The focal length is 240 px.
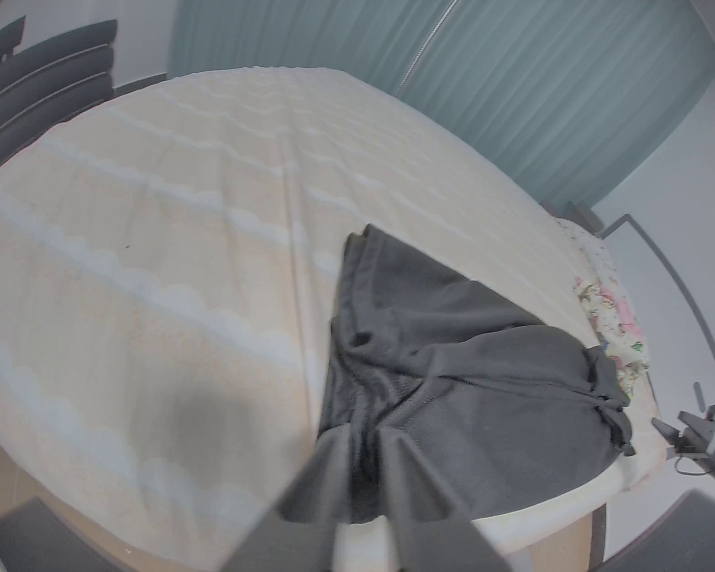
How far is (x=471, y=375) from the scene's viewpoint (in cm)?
13.4

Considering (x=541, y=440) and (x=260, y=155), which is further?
(x=260, y=155)

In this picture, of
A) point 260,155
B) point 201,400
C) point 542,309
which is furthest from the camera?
point 542,309

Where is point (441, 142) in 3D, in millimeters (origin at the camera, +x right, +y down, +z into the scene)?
(263, -462, 675)

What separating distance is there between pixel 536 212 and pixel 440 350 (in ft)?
3.756

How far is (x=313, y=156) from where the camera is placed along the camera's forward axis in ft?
0.818

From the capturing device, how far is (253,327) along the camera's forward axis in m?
0.115

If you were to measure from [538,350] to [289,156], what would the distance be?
12.58 inches

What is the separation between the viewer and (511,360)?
0.537 feet

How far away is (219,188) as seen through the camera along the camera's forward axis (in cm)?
16.2

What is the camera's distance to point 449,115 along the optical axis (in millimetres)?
1230

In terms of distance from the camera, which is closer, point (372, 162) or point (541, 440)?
point (541, 440)

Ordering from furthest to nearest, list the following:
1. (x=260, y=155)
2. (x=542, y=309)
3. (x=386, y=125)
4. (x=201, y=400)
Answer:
1. (x=386, y=125)
2. (x=542, y=309)
3. (x=260, y=155)
4. (x=201, y=400)

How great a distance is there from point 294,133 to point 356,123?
195mm

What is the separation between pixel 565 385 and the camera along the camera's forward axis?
0.624ft

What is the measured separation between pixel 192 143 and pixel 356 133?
267mm

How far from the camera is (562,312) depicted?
1.156 feet

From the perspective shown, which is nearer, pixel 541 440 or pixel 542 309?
pixel 541 440

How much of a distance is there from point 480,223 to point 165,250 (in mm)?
408

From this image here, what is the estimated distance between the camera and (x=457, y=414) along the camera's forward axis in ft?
0.384

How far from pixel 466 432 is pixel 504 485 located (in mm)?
49

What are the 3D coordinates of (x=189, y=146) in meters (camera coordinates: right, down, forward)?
(-0.156, -0.134, 0.179)

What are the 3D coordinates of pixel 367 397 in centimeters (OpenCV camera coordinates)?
(0.5, 5.3, 10.5)
